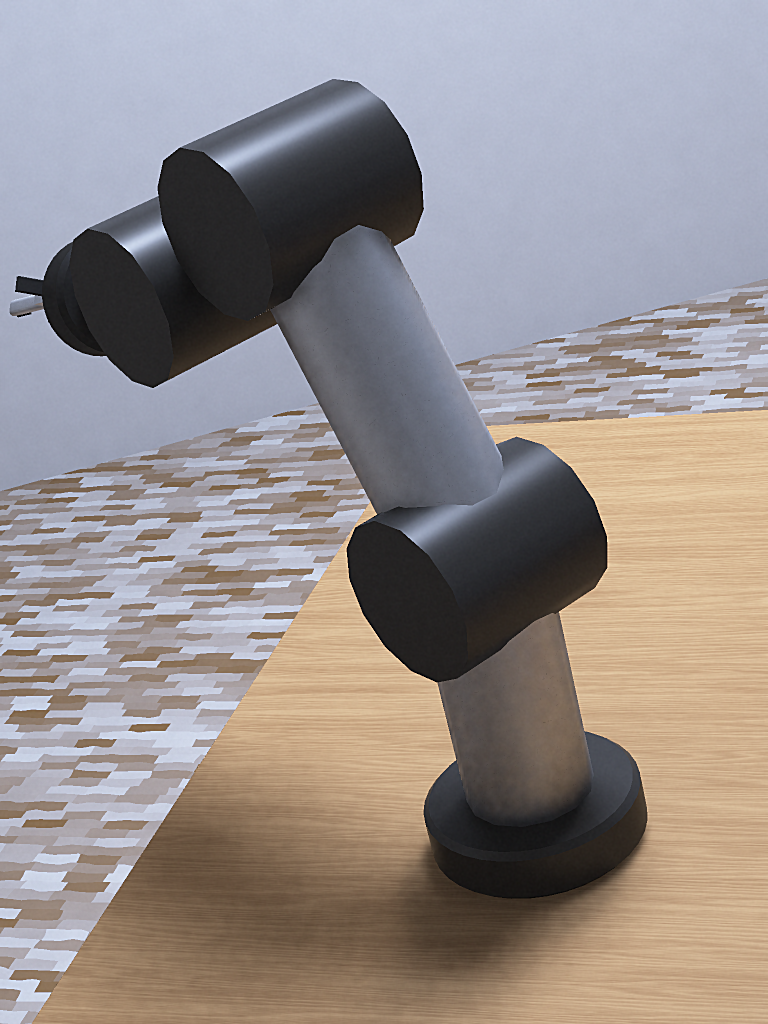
Q: How far does the camera sit from the surface at <177, 93>?
A: 4.02 meters
Q: Estimate the real-world distance between the surface at <527, 787> and the surface at <539, 816>.
A: 0.02 meters
Q: I want to know how far the surface at <77, 122> is from the camera.
A: 4.01 meters
